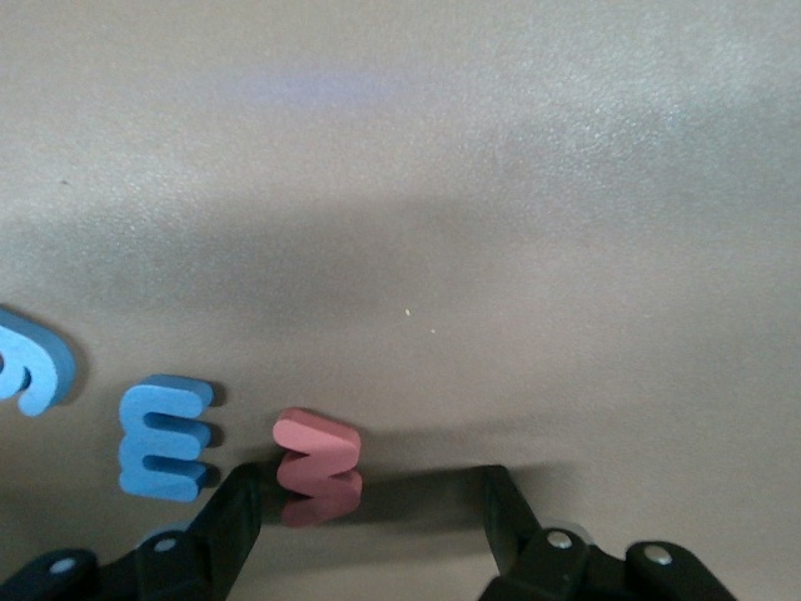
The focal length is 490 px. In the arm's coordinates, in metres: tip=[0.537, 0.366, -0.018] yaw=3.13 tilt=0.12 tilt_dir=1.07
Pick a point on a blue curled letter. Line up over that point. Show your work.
Blue curled letter: at (33, 363)
Going straight down, the gripper lands at: (371, 478)
Offset right in the image ≈ -0.093 m
Offset up in the image ≈ 0.049 m
Image right, in the arm's axes = (cos(yaw), sin(yaw)) = (cos(3.13), sin(3.13)) = (-1.000, 0.012)
Image up, in the arm's axes = (-sin(yaw), cos(yaw)) = (-0.012, -1.000)
Move = offset right · image right + offset up · image up = -0.093 · (-1.000, 0.012) + 0.049 · (-0.012, -1.000) = (0.092, -0.050) m
Goal = tip + move = (0.537, 0.366) + (0.092, -0.050) = (0.629, 0.316) m
Distance to move = √(0.092² + (-0.050)²) = 0.105 m
Lined up already (within 0.02 m)? 0.105 ≥ 0.02, so no
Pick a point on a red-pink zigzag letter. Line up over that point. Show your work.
Red-pink zigzag letter: at (318, 467)
Going straight down, the gripper lands at: (371, 478)
Offset right in the image ≈ -0.012 m
Offset up in the image ≈ 0.017 m
Image right, in the arm's axes = (cos(yaw), sin(yaw)) = (cos(3.13), sin(3.13)) = (-1.000, 0.012)
Image up, in the arm's axes = (-sin(yaw), cos(yaw)) = (-0.012, -1.000)
Move = offset right · image right + offset up · image up = -0.012 · (-1.000, 0.012) + 0.017 · (-0.012, -1.000) = (0.012, -0.017) m
Goal = tip + move = (0.537, 0.366) + (0.012, -0.017) = (0.549, 0.349) m
Distance to move = √(0.012² + (-0.017)²) = 0.021 m
Lined up already (within 0.02 m)? 0.021 ≥ 0.02, so no
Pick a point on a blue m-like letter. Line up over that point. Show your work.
Blue m-like letter: at (162, 435)
Going straight down, the gripper lands at: (371, 478)
Offset right in the image ≈ -0.057 m
Offset up in the image ≈ 0.027 m
Image right, in the arm's axes = (cos(yaw), sin(yaw)) = (cos(3.13), sin(3.13)) = (-1.000, 0.012)
Image up, in the arm's axes = (-sin(yaw), cos(yaw)) = (-0.012, -1.000)
Move = offset right · image right + offset up · image up = -0.057 · (-1.000, 0.012) + 0.027 · (-0.012, -1.000) = (0.057, -0.028) m
Goal = tip + move = (0.537, 0.366) + (0.057, -0.028) = (0.594, 0.338) m
Distance to move = √(0.057² + (-0.028)²) = 0.064 m
Lined up already (within 0.02 m)? 0.064 ≥ 0.02, so no
